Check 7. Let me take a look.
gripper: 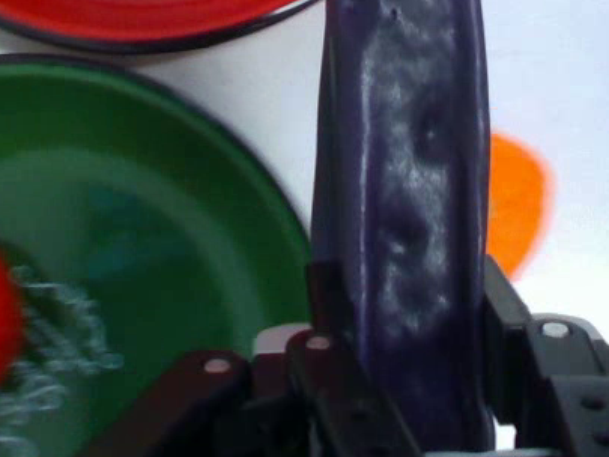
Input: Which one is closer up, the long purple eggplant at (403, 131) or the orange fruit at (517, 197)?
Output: long purple eggplant
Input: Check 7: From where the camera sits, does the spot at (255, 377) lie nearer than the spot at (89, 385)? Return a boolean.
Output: True
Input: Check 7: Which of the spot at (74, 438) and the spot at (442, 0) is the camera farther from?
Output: spot at (74, 438)
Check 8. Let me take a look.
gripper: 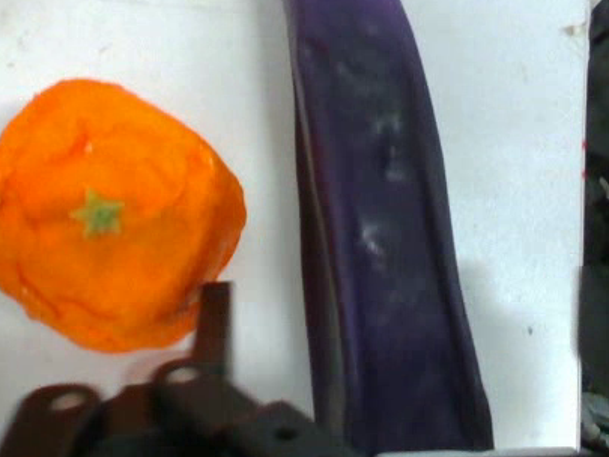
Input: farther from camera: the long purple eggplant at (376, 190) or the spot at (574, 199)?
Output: spot at (574, 199)
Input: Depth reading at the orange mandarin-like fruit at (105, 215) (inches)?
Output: 7
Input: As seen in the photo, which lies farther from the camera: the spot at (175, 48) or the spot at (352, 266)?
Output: spot at (175, 48)
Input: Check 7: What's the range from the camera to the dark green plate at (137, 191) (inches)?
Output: 13
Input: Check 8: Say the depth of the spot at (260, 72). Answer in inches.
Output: 10
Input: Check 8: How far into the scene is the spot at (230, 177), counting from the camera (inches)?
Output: 8
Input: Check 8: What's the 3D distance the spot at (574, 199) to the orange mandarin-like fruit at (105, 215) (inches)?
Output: 5
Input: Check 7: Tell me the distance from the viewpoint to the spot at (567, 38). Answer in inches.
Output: 14
